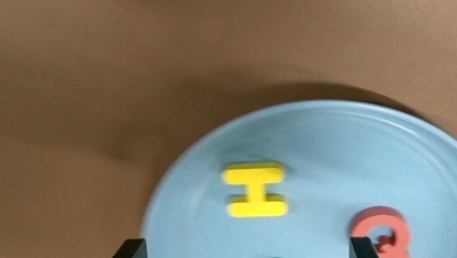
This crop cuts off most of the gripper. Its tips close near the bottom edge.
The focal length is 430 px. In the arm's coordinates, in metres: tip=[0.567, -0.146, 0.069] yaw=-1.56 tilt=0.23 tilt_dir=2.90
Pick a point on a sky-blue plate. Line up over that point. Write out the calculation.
Sky-blue plate: at (450, 182)
Going straight down, the gripper lands at: (261, 169)
Error right in the picture ~ 0.101 m
Error up in the picture ~ -0.010 m
Picture right, in the arm's axes = (cos(yaw), sin(yaw)) = (cos(-1.56), sin(-1.56)) = (0.011, -1.000)
Picture up, in the arm's axes = (-sin(yaw), cos(yaw)) = (1.000, 0.011)
Move = error right * picture right + error up * picture up = 0.101 * (0.011, -1.000) + (-0.010) * (1.000, 0.011) = (-0.009, -0.101) m
Goal = tip + move = (0.567, -0.146) + (-0.009, -0.101) = (0.558, -0.247) m
Distance to move = sqrt((-0.009)**2 + (-0.101)**2) = 0.101 m
Lined up already (within 0.02 m)? 0.101 >= 0.02, so no
